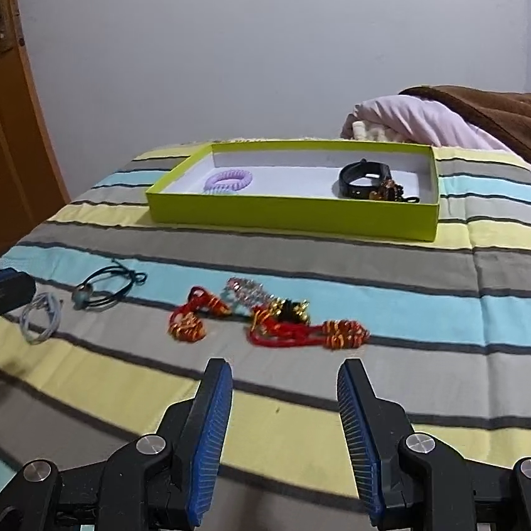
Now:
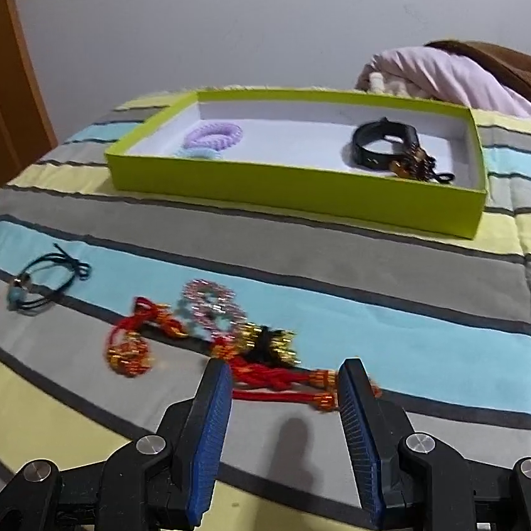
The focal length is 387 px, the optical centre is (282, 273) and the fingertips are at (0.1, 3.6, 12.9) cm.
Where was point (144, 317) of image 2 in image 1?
[197, 302]
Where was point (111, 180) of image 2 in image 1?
[149, 214]
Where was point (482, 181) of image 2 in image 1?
[437, 199]
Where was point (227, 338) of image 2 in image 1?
[263, 307]
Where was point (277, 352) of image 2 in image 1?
[298, 314]
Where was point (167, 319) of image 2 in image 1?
[216, 302]
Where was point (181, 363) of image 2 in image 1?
[228, 330]
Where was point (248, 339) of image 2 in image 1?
[276, 308]
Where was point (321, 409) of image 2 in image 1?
[331, 348]
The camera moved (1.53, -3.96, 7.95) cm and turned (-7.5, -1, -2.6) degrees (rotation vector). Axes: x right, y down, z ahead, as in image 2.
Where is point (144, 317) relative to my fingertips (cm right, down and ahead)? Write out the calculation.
In image 1: (197, 302)
Lens distortion: small
With the camera's turn undone = (197, 302) rotated by (7.5, 1, 2.6) degrees = (204, 248)
Disparity in y = 248 - 317 = -69 px
Pixels from centre = 248 - 273 = -25 px
Depth = (focal length × move down - pixels from centre × move ahead) / disparity = (387 × (-3.96) - (-25) × 7.95) / (-69) = (-1532.52 - (-198.75)) / (-69) = -1333.77 / (-69) = 19.3 cm
Right of the camera ≈ -7.2 cm
Down from the camera ≈ 2.3 cm
Offset = (right, down, depth) - fingertips = (-7.2, 2.3, 19.3) - (0.1, 3.6, 12.9) = (-7.3, -1.3, 6.4) cm
Would closing now pinch that exact spot? no
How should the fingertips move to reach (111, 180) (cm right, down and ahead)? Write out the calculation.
In image 1: (149, 214)
Lens distortion: too large to triangulate
Depth ≈ 29.7 cm
Right of the camera ≈ -14.4 cm
Down from the camera ≈ -7.9 cm
Offset = (right, down, depth) - fingertips = (-14.4, -7.9, 29.7) - (0.1, 3.6, 12.9) = (-14.5, -11.5, 16.8) cm
Would closing now pinch that exact spot? no
